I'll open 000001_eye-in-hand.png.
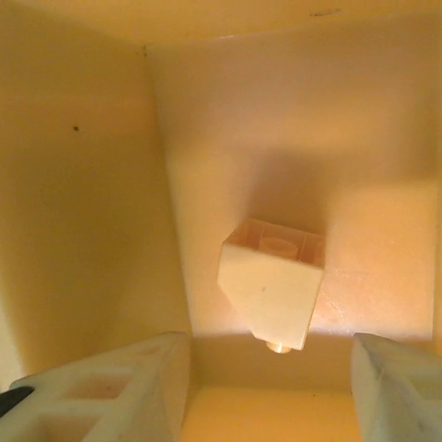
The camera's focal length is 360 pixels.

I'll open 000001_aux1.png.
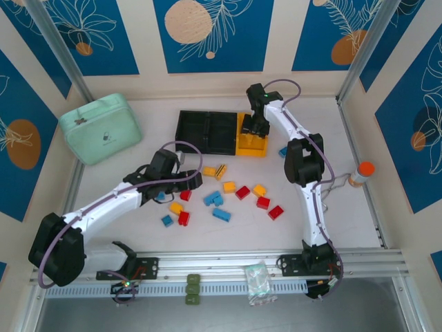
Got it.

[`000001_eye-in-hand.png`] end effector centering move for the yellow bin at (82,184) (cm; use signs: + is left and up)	+5.1, +3.7
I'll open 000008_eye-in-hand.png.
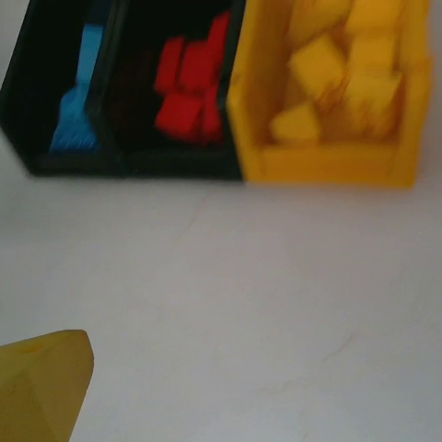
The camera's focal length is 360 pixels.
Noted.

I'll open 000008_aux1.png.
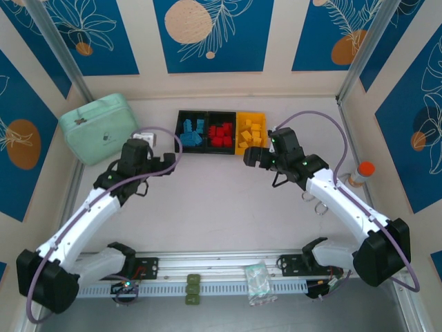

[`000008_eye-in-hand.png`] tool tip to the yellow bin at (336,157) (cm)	17.3
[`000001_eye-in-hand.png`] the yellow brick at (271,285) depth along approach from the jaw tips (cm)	1.9
